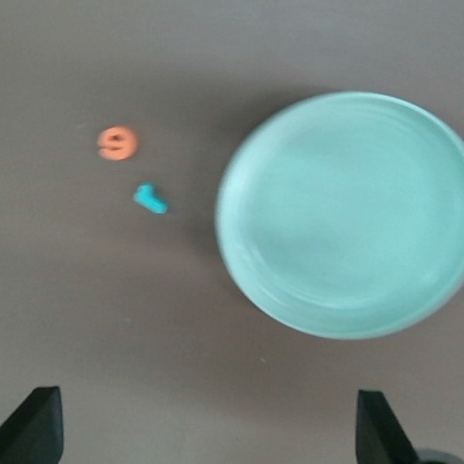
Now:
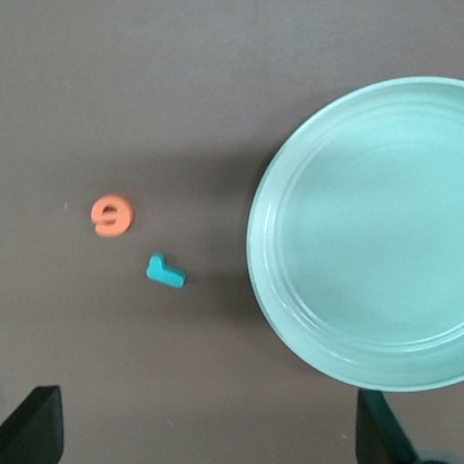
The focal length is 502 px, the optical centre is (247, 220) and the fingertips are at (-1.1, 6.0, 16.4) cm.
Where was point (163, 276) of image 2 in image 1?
[148, 203]
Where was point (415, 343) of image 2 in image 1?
[334, 300]
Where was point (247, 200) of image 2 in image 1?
[229, 153]
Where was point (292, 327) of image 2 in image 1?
[241, 266]
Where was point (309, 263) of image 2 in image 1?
[268, 220]
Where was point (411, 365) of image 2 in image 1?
[327, 316]
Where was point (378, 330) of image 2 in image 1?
[308, 284]
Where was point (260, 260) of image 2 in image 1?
[228, 209]
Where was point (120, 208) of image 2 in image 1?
[126, 140]
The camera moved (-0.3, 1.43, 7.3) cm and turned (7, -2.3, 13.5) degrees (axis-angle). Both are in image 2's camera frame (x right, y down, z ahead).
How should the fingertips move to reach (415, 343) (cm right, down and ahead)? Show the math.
Match in image 1: (334, 300)
Lens distortion: small
Without the rotation = (334, 300) rotated by (-7, 2.3, -13.5) degrees = (381, 339)
Shift in x = 381 - 415 = -34 px
Pixels from centre = 381 - 247 = 134 px
Depth = (focal length * move right - pixels from centre * move ahead) / shift = (502 * (-0.3) - 134 * 7.3) / (-34) = (-150.6 - 978.2) / (-34) = -1128.8 / (-34) = 33.2 cm
Right of the camera = (x - centre x) * depth / focal length = (415 - 247) * 33.2 / 502 = 11.1 cm
Down from the camera = (y - centre y) * depth / focal length = (343 - 220) * 33.2 / 502 = 8.1 cm
Offset = (right, down, depth) - fingertips = (11.1, 8.1, 33.2) - (-1.1, 6.0, 16.4) = (12.2, 2.1, 16.8) cm
Would the fingertips close on that exact spot? no
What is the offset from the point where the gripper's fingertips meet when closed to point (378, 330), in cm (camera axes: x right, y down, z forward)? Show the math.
Match in image 1: (308, 284)
Lens distortion: small
Without the rotation = (308, 284) rotated by (-7, 2.3, -13.5) degrees = (351, 329)
Shift in x = 351 - 378 = -27 px
Pixels from centre = 351 - 247 = 104 px
Depth = (focal length * move right - pixels from centre * move ahead) / shift = (502 * (-0.3) - 104 * 7.3) / (-27) = (-150.6 - 759.2) / (-27) = -909.8 / (-27) = 33.7 cm
Right of the camera = (x - centre x) * depth / focal length = (378 - 247) * 33.7 / 502 = 8.8 cm
Down from the camera = (y - centre y) * depth / focal length = (330 - 220) * 33.7 / 502 = 7.4 cm
Offset = (right, down, depth) - fingertips = (8.8, 7.4, 33.7) - (-1.1, 6.0, 16.4) = (9.9, 1.4, 17.3) cm
Would the fingertips close on that exact spot? no
